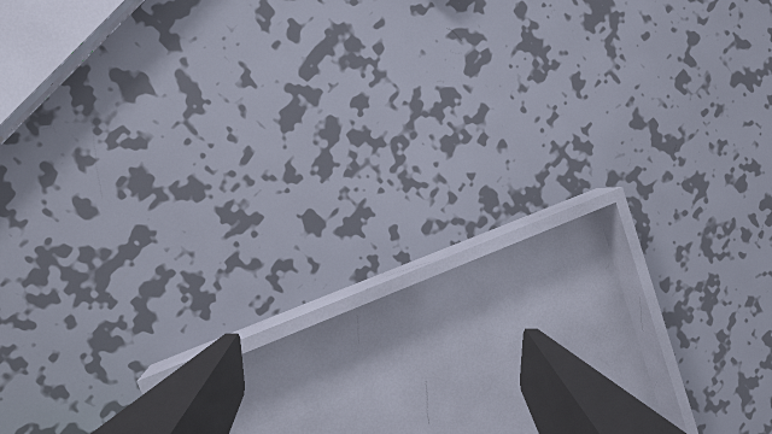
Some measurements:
The tray located at (462,333) lies ahead of the gripper tips, along the gripper axis, by 5.8 cm.
The surface at (684,341) lies ahead of the gripper tips, along the gripper axis, by 7.7 cm.
The surface at (338,206) lies ahead of the gripper tips, along the gripper axis, by 6.4 cm.
The surface at (442,433) lies ahead of the gripper tips, along the gripper axis, by 4.7 cm.
To line the gripper up with the tray located at (462,333), it needs to move 3.1 cm right.
Relative to the gripper, the surface at (684,341) is on the right.
With respect to the fingers, the surface at (442,433) is located on the right.
Aligning the fingers with the surface at (338,206), as seen in the wrist camera, takes a vertical move of 2.4 cm up.
